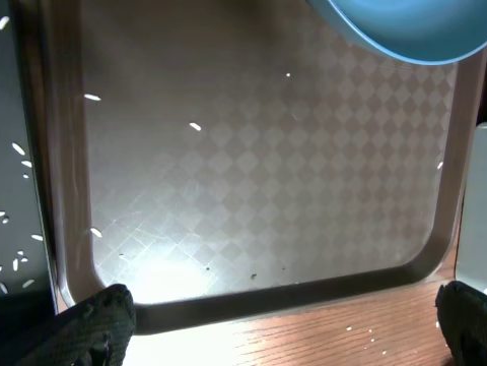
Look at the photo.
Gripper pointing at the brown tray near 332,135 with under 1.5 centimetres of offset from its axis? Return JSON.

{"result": false}

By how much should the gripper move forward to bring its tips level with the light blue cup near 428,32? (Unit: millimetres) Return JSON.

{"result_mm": 186}

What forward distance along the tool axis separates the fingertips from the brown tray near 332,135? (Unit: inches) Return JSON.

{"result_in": 6.2}

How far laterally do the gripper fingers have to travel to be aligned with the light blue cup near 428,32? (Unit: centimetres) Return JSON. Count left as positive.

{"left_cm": -10.4}

